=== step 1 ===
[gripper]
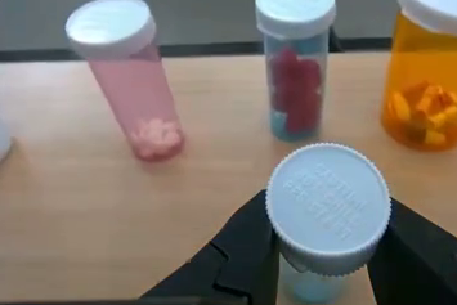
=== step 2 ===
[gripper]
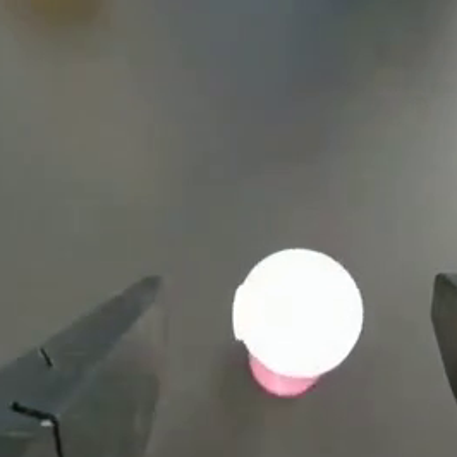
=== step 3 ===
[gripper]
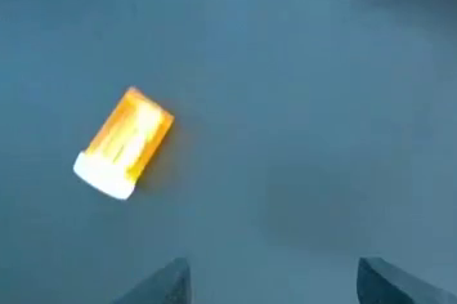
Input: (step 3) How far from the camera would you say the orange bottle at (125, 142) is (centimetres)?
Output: About 30.3 cm.
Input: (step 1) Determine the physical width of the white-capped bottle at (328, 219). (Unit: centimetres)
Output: That'd be about 2.4 cm.
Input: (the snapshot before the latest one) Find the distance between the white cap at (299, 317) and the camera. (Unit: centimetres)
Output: The depth is 11.7 cm.
